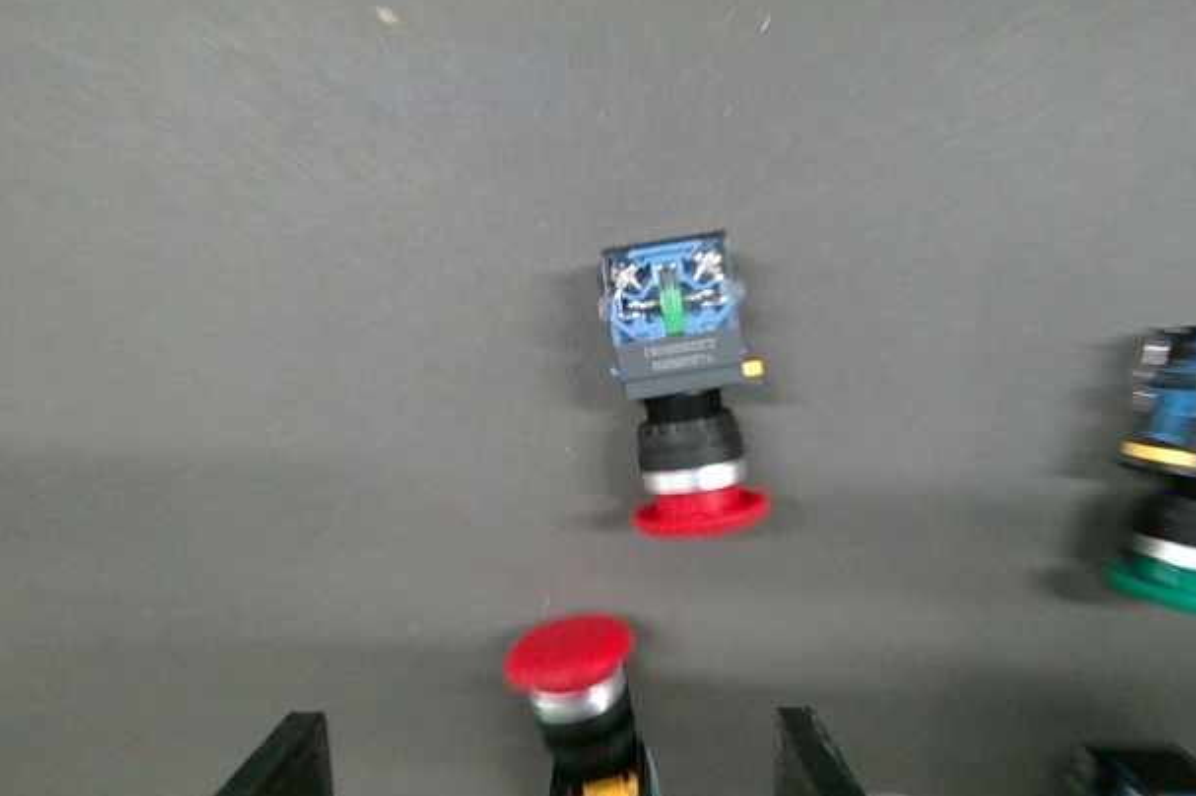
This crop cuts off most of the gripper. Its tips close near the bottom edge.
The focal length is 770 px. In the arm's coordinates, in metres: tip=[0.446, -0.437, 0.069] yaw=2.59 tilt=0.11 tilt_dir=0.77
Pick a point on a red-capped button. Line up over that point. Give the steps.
Red-capped button: pixel (568, 655)
Where the gripper would land: (572, 649)
Error right in the image ≈ -0.001 m
Error up in the image ≈ -0.002 m
Image right, in the arm's axes = (cos(yaw), sin(yaw)) = (cos(2.59), sin(2.59)) = (-0.852, 0.524)
Image up, in the arm's axes = (-sin(yaw), cos(yaw)) = (-0.524, -0.852)
Move = error right × image right + error up × image up = -0.001 × (-0.852, 0.524) + (-0.002) × (-0.524, -0.852) = (0.002, 0.001) m
Goal = tip + move = (0.446, -0.437) + (0.002, 0.001) = (0.448, -0.436) m
Distance to move = √(0.002² + 0.001²) = 0.002 m
Lined up already (within 0.02 m)? 0.002 < 0.02, so yes
